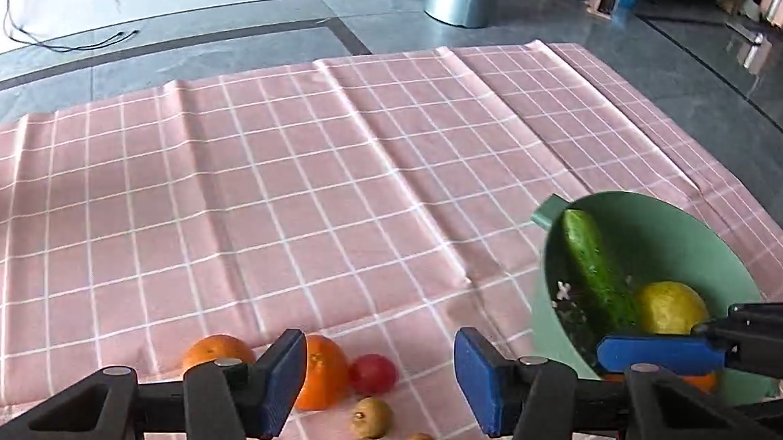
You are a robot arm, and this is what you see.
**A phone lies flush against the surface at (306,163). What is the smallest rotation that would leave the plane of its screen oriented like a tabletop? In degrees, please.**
~0 degrees

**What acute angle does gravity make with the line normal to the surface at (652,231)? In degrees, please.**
~74 degrees

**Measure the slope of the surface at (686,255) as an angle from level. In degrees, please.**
~75 degrees

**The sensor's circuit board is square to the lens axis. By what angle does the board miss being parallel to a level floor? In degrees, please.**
~44 degrees

